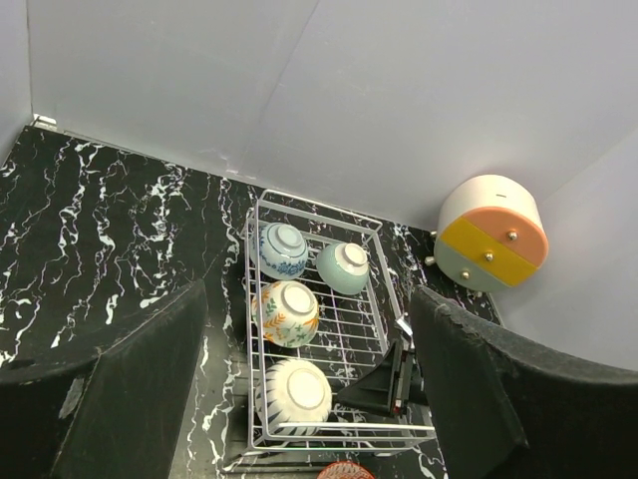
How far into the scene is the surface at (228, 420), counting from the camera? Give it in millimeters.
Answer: It's roughly 551 millimeters from the lens.
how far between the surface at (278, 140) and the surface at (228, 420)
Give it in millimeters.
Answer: Just about 552 millimeters.
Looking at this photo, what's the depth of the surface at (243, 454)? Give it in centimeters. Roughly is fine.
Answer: 53 centimeters from the camera.
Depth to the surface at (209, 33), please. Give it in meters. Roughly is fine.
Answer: It's roughly 0.66 meters from the lens.
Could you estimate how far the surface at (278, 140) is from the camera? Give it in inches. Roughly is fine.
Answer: Its depth is about 33 inches.
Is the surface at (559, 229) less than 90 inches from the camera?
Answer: yes
